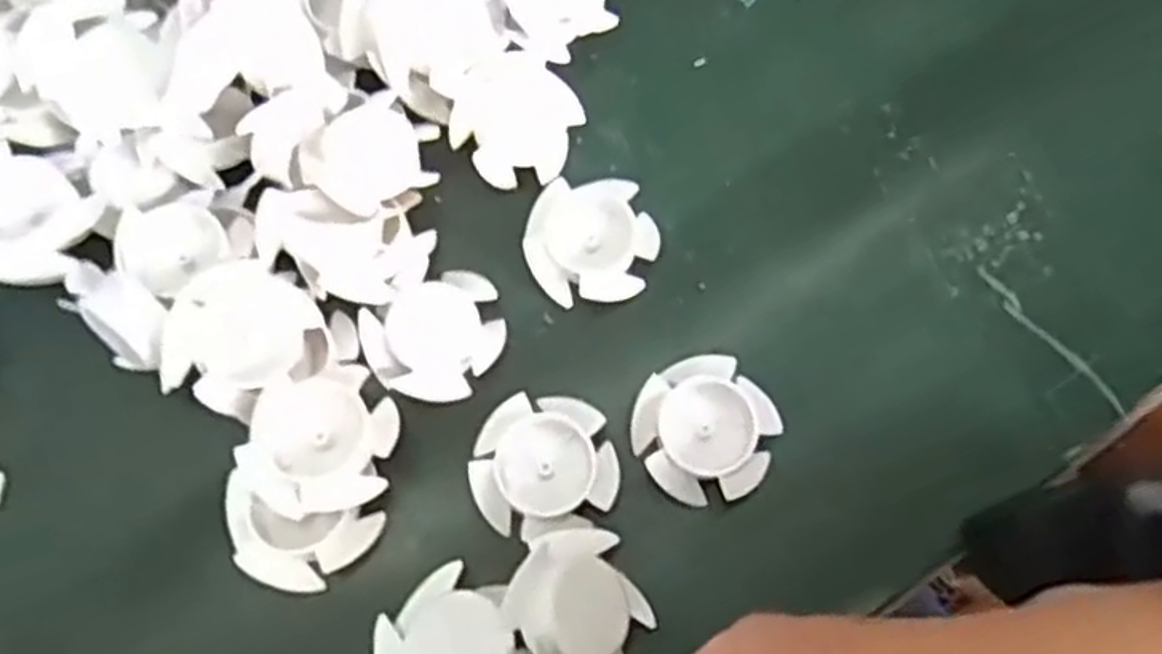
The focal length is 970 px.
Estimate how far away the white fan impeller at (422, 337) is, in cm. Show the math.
Edge pixels: (358, 335), (507, 335)
Physical span ~ 4.4 cm
Span in pixels = 507 - 358 = 149 px
Distance = focal length * physical span / span in pixels = 970 * 4.4 / 149 = 28.6 cm
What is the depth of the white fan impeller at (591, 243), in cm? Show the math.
Edge pixels: (522, 243), (660, 243)
Physical span ~ 4.3 cm
Span in pixels = 660 - 522 = 138 px
Distance = focal length * physical span / span in pixels = 970 * 4.3 / 138 = 30.2 cm
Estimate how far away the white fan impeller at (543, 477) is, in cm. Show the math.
Edge pixels: (467, 468), (620, 468)
Physical span ~ 4.4 cm
Span in pixels = 620 - 467 = 153 px
Distance = focal length * physical span / span in pixels = 970 * 4.4 / 153 = 27.9 cm
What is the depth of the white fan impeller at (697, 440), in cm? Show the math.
Edge pixels: (629, 428), (784, 428)
Physical span ~ 4.5 cm
Span in pixels = 784 - 629 = 155 px
Distance = focal length * physical span / span in pixels = 970 * 4.5 / 155 = 28.2 cm
